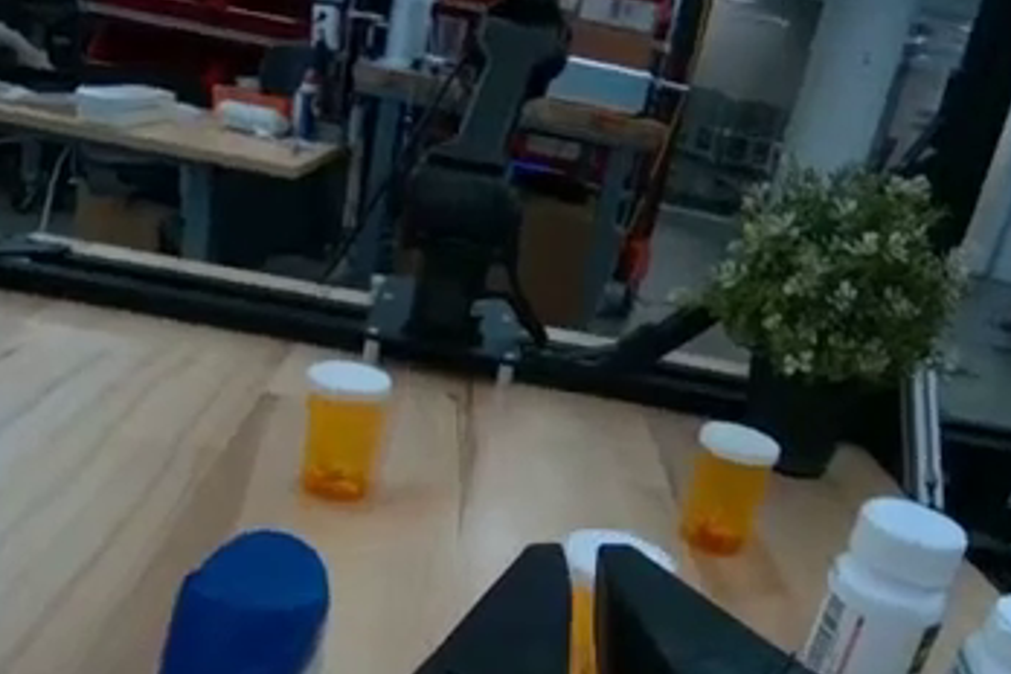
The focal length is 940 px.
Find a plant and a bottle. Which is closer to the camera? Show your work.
Plant: pixel (835, 289), depth ≈ 60.3 cm
Bottle: pixel (893, 573), depth ≈ 39.0 cm
Comparison: 39.0 < 60.3
Answer: bottle
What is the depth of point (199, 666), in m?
0.250
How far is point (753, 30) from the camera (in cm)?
458.8
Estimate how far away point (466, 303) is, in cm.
75.3
